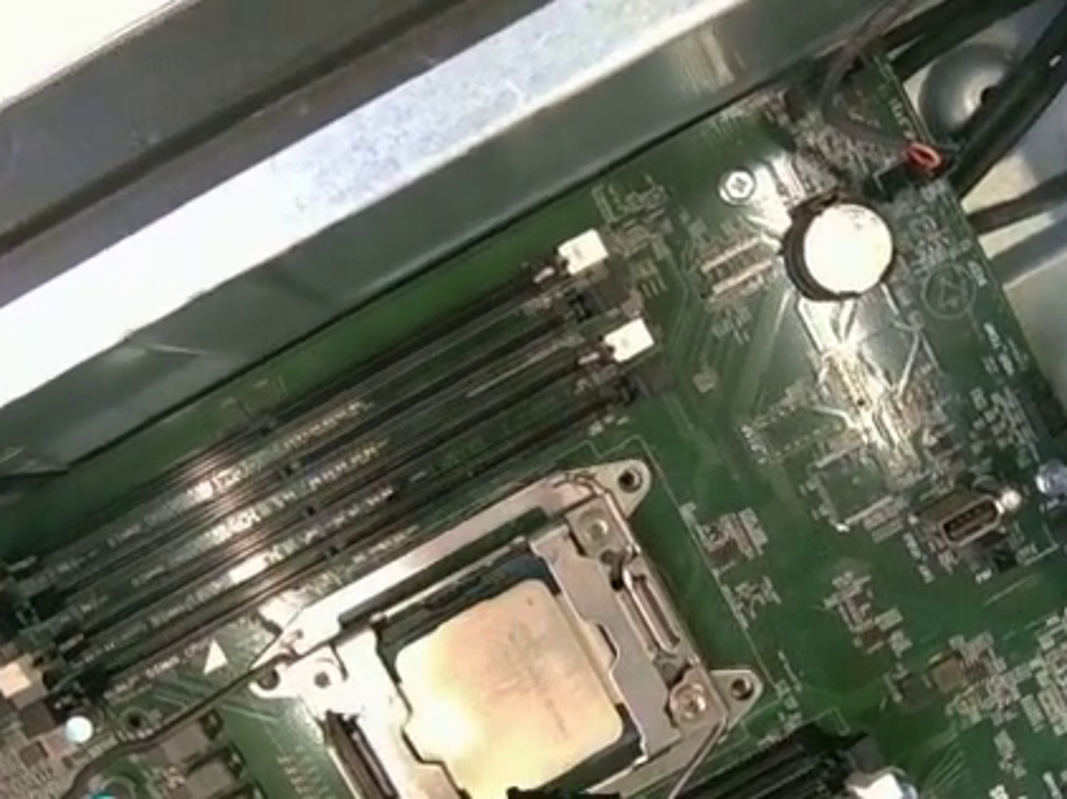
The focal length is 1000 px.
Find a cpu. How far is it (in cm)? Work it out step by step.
Pixel: (504, 701)
Endpoints: (413, 743), (589, 655)
Span in the image = √((589 - 413)² + (743 - 655)²) = 197 px
Real span ≈ 4.5 cm
Depth = focal length × real span / span in the image = 1000 × 4.5 / 197 = 22.8 cm
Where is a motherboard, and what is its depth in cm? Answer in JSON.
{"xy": [888, 469], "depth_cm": 23.4}
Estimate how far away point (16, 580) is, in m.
0.22
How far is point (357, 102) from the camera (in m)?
0.08
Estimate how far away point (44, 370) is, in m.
0.08
